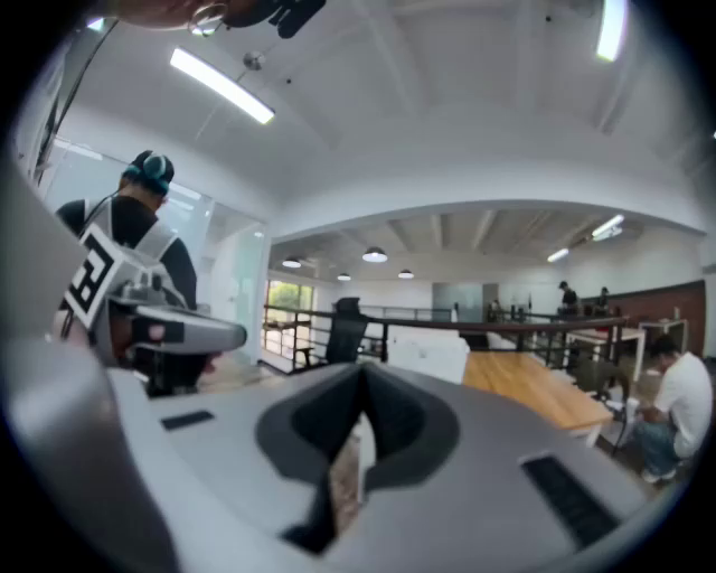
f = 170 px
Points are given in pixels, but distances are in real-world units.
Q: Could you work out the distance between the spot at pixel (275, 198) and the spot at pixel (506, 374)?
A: The distance separating the spot at pixel (275, 198) and the spot at pixel (506, 374) is roughly 3.67 m.
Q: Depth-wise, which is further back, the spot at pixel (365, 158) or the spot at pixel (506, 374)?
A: Of the spot at pixel (365, 158) and the spot at pixel (506, 374), the camera is farther from the spot at pixel (365, 158).
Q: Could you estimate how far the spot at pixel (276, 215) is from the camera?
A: The image puts the spot at pixel (276, 215) at a depth of 2.69 m.
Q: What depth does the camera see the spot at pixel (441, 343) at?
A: The spot at pixel (441, 343) is at a depth of 0.82 m.
